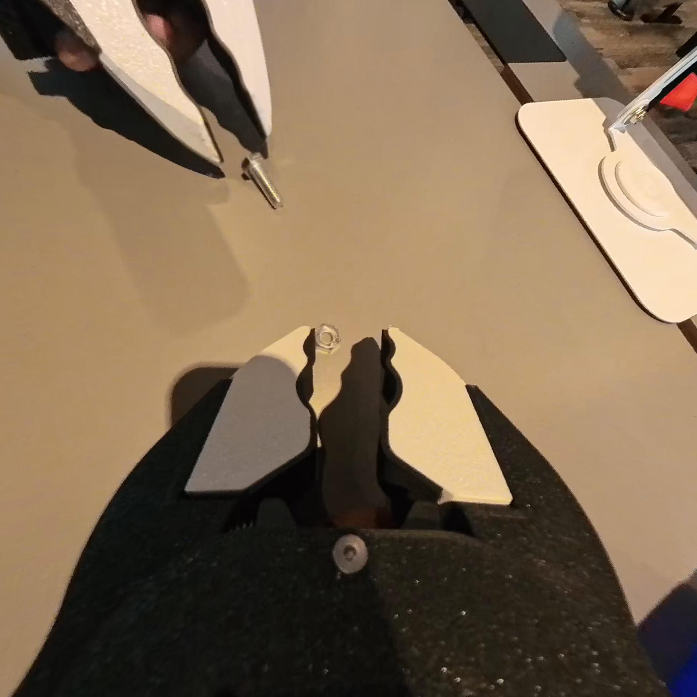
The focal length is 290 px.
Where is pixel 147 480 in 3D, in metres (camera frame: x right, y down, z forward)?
(-0.043, 0.028, 0.063)

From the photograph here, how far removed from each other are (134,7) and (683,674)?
40.0 centimetres

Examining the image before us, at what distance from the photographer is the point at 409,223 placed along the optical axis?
0.198m

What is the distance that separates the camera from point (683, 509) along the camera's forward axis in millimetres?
177

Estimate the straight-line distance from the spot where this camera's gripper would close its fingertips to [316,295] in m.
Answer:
0.035

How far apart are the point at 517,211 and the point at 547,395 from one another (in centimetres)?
14.3

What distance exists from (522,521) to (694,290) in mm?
319

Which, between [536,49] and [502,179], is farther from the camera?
[536,49]

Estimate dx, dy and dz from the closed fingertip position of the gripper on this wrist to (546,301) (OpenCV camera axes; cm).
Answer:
(13.9, -2.3, 6.2)

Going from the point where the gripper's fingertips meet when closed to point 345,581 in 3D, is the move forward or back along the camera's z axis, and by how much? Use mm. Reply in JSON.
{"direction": "back", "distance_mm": 98}

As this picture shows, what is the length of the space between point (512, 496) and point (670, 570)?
7.85 inches

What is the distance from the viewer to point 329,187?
0.192 metres

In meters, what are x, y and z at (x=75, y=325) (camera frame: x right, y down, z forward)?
(-0.125, -0.011, 0.134)

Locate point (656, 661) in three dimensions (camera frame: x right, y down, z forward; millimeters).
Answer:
(154, 156, 146)

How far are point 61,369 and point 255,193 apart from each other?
13.4cm

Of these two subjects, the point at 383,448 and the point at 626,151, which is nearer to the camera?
the point at 383,448

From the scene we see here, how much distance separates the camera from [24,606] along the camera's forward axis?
103mm

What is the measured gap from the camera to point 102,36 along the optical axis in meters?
0.123

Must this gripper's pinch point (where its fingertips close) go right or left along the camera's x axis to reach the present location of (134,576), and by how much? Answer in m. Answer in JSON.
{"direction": "left", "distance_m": 0.035}

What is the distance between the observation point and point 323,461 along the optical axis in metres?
0.140

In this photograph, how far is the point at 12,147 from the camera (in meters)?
0.152

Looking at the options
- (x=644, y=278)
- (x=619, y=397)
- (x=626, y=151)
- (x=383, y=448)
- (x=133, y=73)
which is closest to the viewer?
(x=383, y=448)

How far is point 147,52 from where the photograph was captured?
130 millimetres

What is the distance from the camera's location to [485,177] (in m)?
0.230

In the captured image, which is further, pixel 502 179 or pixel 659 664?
pixel 502 179

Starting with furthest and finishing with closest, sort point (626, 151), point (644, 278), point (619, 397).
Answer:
point (626, 151) → point (644, 278) → point (619, 397)

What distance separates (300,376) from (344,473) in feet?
0.229
